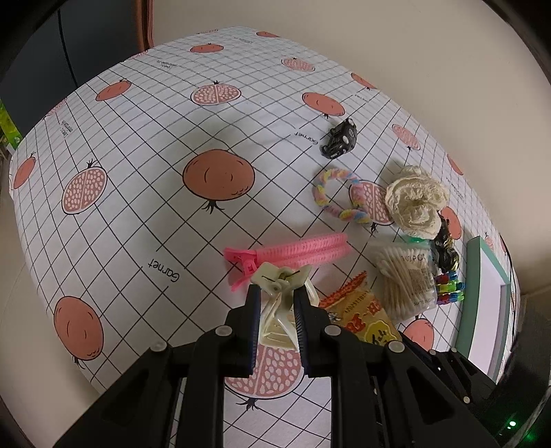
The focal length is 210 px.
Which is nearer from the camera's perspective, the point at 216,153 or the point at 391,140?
the point at 216,153

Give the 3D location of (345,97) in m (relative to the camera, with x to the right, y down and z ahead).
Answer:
(0.129, -0.254, 0.307)

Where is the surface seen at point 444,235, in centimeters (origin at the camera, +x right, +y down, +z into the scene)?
(22.4, -0.2, 21.2)

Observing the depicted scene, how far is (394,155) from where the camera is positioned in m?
0.277

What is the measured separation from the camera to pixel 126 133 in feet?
0.630

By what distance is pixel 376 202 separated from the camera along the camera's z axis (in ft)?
0.758

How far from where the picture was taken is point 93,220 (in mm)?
154

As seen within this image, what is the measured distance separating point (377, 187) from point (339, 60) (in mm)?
389

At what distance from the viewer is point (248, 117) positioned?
0.768 ft

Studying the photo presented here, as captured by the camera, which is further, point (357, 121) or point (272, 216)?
point (357, 121)

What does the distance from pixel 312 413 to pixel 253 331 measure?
14.5 centimetres

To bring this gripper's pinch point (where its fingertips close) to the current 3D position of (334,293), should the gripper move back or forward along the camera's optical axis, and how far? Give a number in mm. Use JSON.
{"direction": "forward", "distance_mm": 33}

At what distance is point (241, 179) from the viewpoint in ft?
0.661

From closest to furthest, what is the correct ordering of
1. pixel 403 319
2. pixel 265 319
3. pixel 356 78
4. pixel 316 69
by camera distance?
pixel 265 319 → pixel 403 319 → pixel 316 69 → pixel 356 78

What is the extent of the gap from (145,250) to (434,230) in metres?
0.292

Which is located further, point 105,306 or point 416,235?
point 416,235

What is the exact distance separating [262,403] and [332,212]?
0.637 ft

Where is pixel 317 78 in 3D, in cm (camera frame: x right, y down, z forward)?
(8.3, -30.2, 31.4)

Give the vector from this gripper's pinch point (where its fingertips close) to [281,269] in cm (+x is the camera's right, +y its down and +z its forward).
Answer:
(0.5, -1.5, -0.2)

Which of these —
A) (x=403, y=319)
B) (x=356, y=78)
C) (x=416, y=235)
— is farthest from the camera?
(x=356, y=78)

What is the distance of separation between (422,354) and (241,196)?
221mm

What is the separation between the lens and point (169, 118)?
21.1 centimetres

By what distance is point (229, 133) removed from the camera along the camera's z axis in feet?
0.719

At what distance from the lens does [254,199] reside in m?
0.197

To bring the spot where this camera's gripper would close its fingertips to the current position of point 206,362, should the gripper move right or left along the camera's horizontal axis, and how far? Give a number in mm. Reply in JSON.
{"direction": "left", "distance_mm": 22}

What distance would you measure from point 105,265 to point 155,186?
9.0cm

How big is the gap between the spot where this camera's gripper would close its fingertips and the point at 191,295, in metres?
0.073
